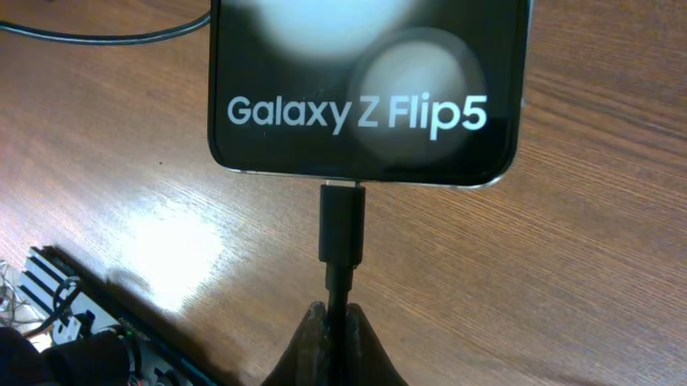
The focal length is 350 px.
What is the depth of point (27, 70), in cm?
49.0
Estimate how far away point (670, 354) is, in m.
0.22
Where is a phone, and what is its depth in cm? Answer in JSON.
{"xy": [366, 87], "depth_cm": 7.3}
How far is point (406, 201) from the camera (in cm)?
28.7
